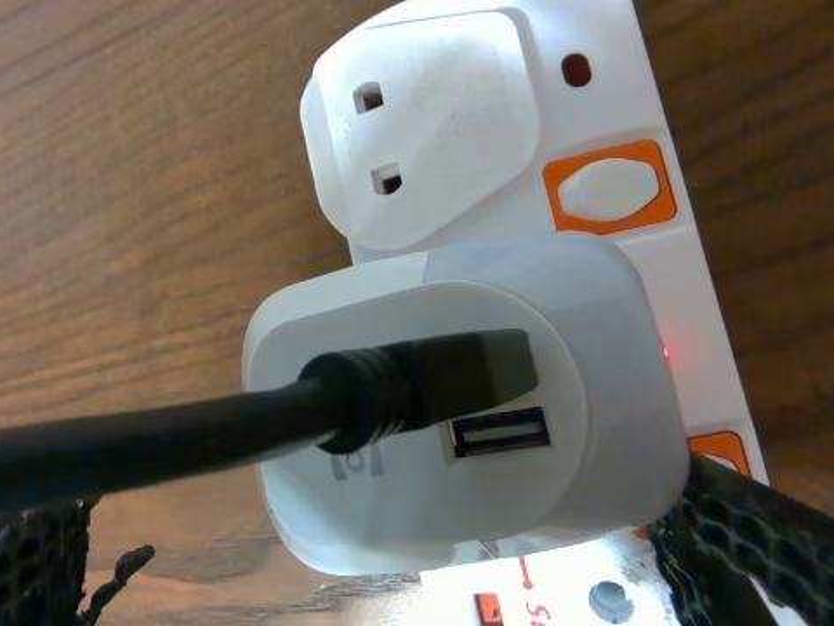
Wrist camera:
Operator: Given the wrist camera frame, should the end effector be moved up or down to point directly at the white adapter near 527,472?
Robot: Up.
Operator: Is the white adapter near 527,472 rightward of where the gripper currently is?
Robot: Yes.
